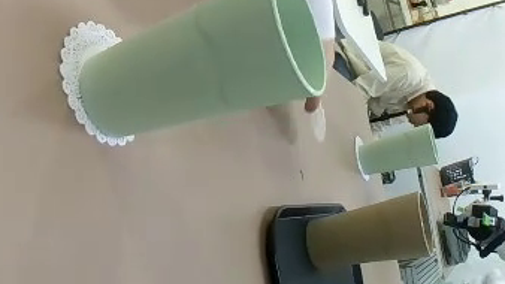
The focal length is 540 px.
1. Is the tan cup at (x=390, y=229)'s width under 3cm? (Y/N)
N
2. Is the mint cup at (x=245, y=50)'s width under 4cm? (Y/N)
N
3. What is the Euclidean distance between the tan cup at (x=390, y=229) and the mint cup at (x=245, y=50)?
about 40.7cm
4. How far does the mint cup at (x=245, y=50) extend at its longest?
about 17.0cm
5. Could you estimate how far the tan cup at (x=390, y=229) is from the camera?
about 65.8cm
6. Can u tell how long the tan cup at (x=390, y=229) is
about 16.3cm
